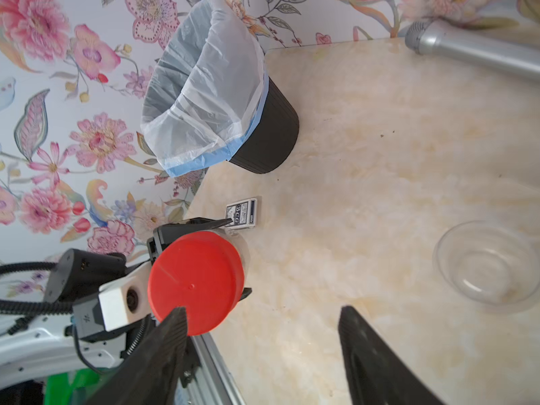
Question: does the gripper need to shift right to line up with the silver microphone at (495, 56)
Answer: yes

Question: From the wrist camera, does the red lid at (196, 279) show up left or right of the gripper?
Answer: left

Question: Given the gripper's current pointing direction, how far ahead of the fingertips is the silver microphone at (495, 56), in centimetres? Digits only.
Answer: 28.3

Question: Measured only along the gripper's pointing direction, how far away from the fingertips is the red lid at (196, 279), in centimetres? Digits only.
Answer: 6.3

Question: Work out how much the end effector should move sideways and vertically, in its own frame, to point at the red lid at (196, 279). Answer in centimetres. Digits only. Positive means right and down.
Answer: (-5.0, 4.1)

